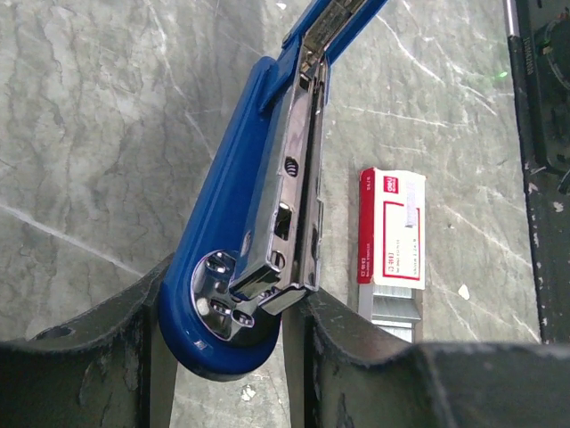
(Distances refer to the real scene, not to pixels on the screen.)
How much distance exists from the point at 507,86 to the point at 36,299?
1.191 feet

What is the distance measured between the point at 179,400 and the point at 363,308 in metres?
0.107

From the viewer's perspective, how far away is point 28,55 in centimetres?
16.6

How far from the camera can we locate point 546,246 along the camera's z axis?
1.018 feet

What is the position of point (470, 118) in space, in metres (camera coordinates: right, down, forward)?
(0.138, -0.072, 0.300)

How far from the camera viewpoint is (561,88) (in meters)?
0.335

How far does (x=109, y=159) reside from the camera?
17.5cm

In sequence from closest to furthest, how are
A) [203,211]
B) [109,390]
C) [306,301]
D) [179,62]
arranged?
1. [109,390]
2. [306,301]
3. [203,211]
4. [179,62]

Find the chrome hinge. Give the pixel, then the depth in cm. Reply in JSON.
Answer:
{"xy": [234, 299], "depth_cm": 10.2}

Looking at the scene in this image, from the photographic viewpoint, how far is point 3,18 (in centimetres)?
16.4

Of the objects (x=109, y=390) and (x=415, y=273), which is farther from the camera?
(x=415, y=273)

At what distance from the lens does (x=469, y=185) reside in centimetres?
28.5

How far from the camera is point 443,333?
24.9cm

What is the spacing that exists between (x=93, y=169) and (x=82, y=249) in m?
0.037

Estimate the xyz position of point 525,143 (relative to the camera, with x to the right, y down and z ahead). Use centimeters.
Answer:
(19.1, -5.7, 32.3)

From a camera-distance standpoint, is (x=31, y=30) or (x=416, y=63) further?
(x=416, y=63)

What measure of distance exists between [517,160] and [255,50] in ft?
0.738

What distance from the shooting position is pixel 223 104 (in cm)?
20.8
